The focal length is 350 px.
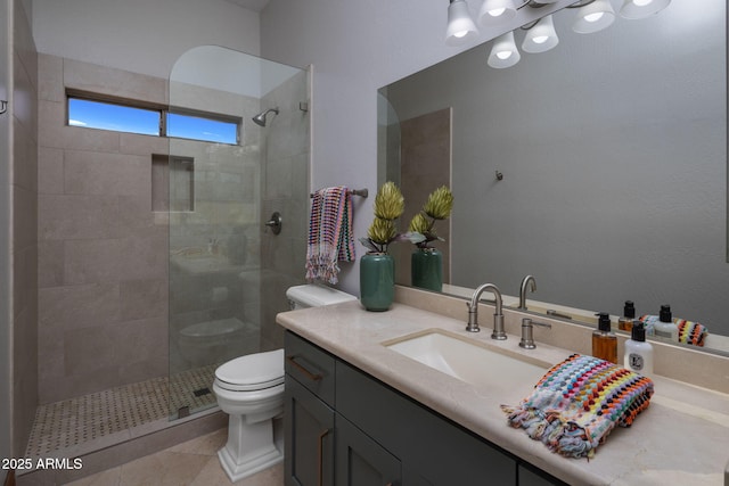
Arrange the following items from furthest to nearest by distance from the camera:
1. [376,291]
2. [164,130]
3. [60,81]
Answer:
[164,130] > [60,81] > [376,291]

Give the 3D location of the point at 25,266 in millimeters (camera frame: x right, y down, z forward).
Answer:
(-1745, 123, 1809)

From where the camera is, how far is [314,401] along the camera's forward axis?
1.17 metres

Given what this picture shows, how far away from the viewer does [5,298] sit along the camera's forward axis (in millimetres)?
1492

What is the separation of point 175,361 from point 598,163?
235 cm

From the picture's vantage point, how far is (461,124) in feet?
4.44

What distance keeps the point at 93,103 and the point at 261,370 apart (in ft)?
6.89

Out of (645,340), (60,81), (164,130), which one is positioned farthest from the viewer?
(164,130)

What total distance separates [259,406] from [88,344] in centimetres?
150

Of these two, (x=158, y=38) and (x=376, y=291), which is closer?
(x=376, y=291)

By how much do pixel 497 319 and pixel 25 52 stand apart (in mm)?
2560

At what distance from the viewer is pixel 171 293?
2184 mm

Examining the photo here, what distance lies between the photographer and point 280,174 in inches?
91.1

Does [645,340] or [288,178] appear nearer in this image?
[645,340]

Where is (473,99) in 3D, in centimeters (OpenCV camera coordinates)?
(41, -54, 131)

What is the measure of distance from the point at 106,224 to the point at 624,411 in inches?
110

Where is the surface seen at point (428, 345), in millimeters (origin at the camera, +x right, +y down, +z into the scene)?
(221, 353, 1208)

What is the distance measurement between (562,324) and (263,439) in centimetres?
149

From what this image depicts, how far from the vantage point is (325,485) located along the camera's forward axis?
113cm

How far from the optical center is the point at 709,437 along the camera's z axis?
0.60m

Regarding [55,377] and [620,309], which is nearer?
[620,309]

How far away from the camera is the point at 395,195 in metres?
1.47

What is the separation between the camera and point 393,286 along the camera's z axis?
1.44 m
